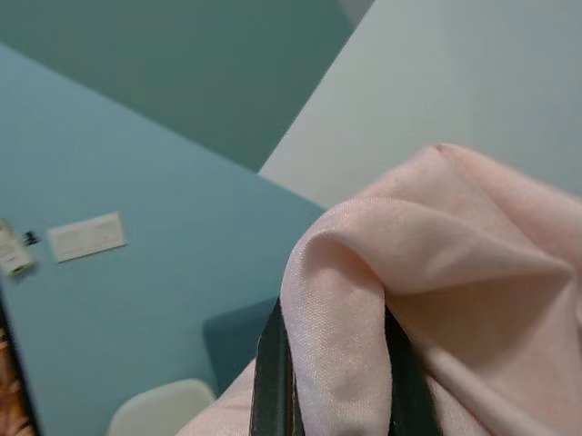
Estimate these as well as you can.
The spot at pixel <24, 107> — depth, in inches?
34.5 in, roughly.

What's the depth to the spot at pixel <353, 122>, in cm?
Approximately 90.5 cm.

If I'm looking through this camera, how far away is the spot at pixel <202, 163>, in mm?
Around 930 mm.

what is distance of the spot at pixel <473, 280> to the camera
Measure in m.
Close to 0.082 m.

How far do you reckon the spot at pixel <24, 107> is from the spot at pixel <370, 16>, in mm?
roughly 856 mm

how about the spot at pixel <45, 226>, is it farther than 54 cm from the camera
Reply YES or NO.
YES

